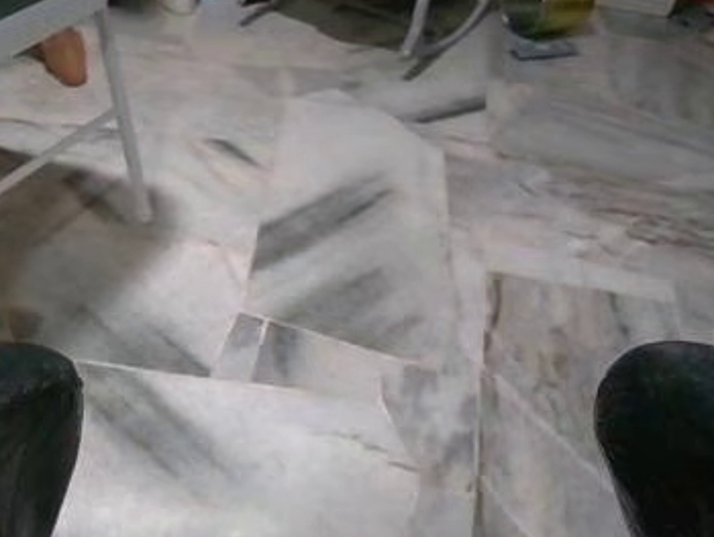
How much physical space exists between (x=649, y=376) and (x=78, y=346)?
1.038m

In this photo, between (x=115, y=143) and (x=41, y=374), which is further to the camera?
(x=115, y=143)

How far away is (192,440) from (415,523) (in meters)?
0.282

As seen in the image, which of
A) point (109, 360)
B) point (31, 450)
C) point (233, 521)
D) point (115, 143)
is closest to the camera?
point (31, 450)

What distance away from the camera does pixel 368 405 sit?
42.30 inches

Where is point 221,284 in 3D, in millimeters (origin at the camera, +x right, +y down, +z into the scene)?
(-199, 23, 1192)

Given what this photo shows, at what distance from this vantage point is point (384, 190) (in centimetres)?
145.3

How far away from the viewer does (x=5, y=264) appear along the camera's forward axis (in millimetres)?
1138

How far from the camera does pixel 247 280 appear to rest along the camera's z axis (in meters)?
1.212

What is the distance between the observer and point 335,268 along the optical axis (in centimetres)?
127.2

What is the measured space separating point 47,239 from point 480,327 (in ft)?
2.142

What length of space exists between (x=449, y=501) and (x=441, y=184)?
0.670m

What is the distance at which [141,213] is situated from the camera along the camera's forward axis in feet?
4.118

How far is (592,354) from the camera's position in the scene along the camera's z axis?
1.243 m

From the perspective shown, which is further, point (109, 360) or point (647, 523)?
point (109, 360)

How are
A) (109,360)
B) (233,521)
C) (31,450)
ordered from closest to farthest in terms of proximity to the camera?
(31,450), (233,521), (109,360)

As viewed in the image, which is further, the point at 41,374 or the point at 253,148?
the point at 253,148

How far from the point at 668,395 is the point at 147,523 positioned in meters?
0.873

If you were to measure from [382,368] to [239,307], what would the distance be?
219 mm

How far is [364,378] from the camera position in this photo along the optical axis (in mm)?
1111

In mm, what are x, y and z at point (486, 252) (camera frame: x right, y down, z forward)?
(207, -25, 1379)

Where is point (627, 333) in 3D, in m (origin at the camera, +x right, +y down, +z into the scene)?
(0.406, 0.101, 1.295)

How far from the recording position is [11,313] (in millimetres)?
1069
